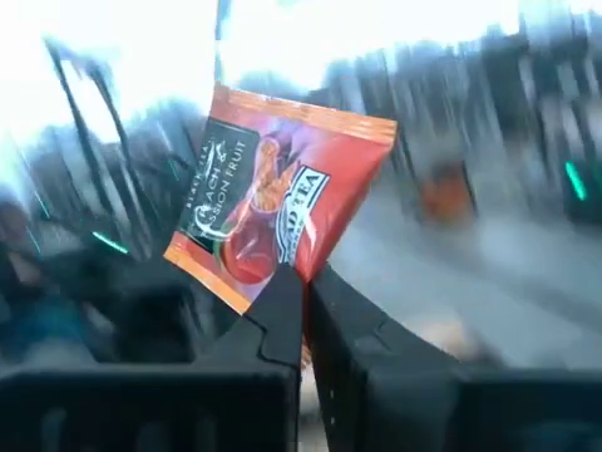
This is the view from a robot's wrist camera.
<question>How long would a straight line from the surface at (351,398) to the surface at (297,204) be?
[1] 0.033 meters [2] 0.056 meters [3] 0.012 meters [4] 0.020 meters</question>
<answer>2</answer>
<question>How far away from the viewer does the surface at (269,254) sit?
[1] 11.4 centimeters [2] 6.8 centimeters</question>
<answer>1</answer>
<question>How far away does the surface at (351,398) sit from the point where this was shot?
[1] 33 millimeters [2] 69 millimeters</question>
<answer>2</answer>
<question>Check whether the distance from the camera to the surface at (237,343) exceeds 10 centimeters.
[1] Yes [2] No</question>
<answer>2</answer>
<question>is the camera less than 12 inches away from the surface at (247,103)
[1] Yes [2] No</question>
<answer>1</answer>
